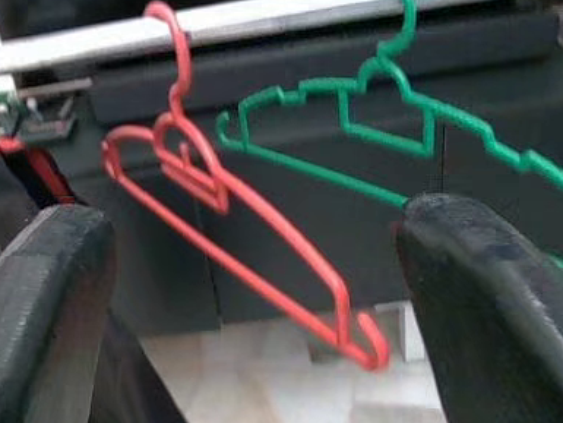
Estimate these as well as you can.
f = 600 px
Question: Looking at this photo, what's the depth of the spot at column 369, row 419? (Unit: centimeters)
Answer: The spot at column 369, row 419 sits about 110.5 centimeters away.

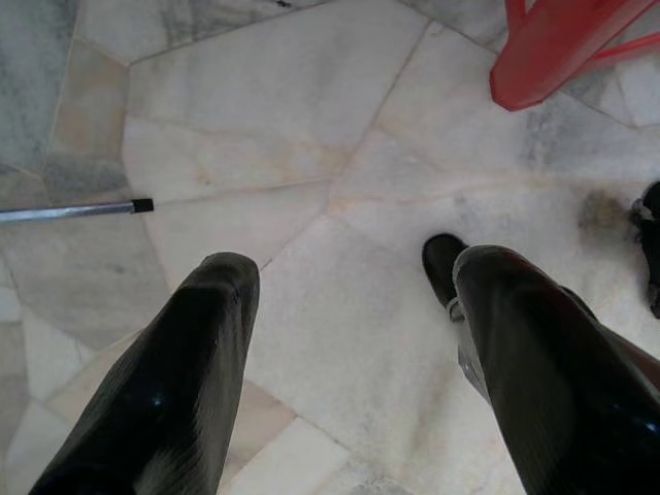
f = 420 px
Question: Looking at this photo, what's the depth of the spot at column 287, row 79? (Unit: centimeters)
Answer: The spot at column 287, row 79 sits about 64.7 centimeters away.

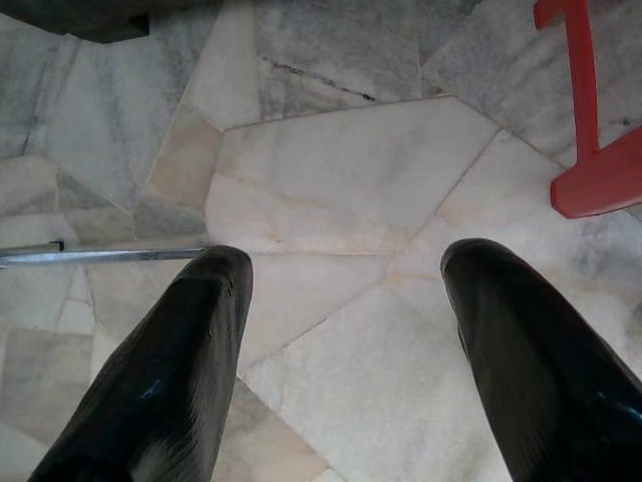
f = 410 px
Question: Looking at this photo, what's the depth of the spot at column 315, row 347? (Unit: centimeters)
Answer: The spot at column 315, row 347 sits about 74.1 centimeters away.

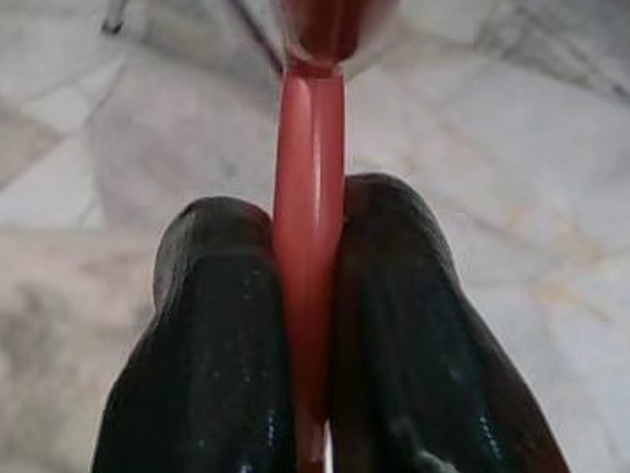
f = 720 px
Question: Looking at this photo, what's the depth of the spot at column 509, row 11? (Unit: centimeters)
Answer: The spot at column 509, row 11 sits about 104.4 centimeters away.

